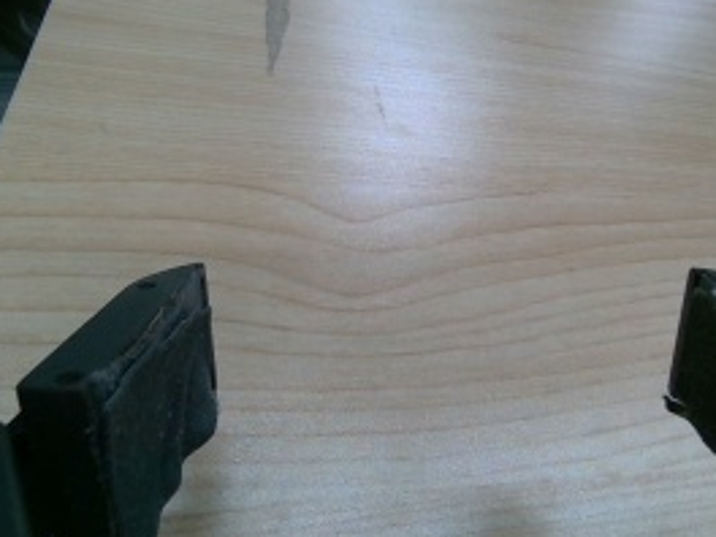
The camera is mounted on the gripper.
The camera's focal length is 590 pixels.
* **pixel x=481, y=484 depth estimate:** 111 millimetres.
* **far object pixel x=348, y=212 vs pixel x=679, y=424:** Pixel x=348, y=212.
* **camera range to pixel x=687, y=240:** 169 millimetres.
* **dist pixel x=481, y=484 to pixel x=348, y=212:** 74 millimetres.
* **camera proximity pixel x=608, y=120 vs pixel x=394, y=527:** Pixel x=394, y=527.
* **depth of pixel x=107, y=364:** 65 millimetres.
